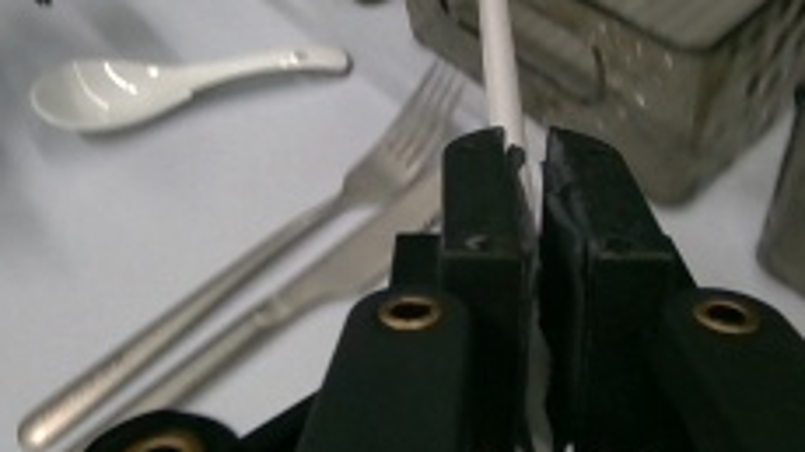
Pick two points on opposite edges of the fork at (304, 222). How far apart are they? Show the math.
Real size ≈ 19.3 cm
Edge pixels: (48, 446), (460, 88)
Size in pixels = √((460 - 48)² + (446 - 88)²) = 546 px
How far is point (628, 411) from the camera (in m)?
0.074
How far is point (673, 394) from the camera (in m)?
0.064
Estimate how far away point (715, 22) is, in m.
0.329
